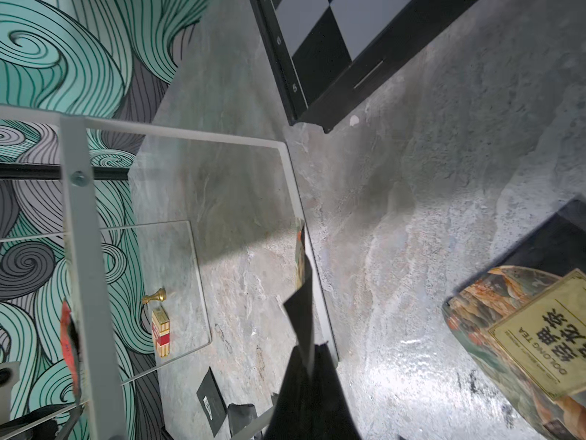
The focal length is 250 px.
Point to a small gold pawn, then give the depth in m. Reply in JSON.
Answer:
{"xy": [155, 297], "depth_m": 0.594}

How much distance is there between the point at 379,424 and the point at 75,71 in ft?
2.103

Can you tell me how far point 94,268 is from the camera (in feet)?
0.435

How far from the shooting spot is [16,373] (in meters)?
0.509

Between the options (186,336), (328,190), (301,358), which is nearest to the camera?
(301,358)

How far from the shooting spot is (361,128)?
18.0 centimetres

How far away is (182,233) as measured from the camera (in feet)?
1.497

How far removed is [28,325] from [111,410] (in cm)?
76.7

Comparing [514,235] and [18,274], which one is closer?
[514,235]

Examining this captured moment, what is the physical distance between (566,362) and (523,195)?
0.077 metres

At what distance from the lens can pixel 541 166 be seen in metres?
0.113

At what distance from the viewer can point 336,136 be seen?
19.7 cm

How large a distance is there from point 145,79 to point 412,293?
561 millimetres

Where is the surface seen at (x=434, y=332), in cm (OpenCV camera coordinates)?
(9.4, 6.9, 15.9)

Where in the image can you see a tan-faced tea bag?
[300, 301]

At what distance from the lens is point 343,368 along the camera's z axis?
0.219 m

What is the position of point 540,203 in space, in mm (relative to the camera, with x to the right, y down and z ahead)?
(122, -8, 114)

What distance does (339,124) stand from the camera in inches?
7.61

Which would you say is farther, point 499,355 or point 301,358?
point 499,355
